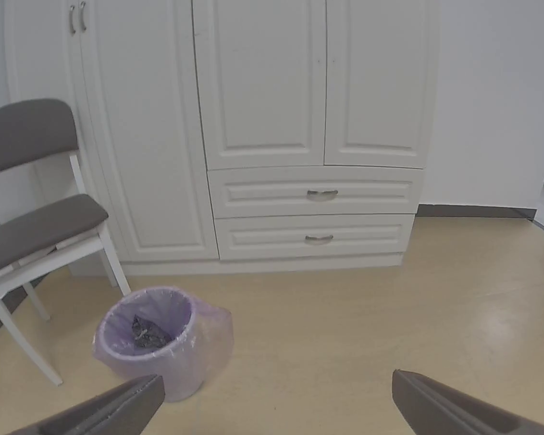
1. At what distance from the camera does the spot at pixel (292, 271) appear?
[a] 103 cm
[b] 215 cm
[a]
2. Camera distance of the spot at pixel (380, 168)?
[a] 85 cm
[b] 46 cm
[a]
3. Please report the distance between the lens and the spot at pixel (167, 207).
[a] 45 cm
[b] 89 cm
[b]
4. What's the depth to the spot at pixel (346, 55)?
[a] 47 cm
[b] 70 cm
[b]
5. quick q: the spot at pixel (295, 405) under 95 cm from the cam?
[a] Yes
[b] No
[a]
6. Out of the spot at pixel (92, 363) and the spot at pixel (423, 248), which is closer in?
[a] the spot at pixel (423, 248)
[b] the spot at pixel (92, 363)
[b]
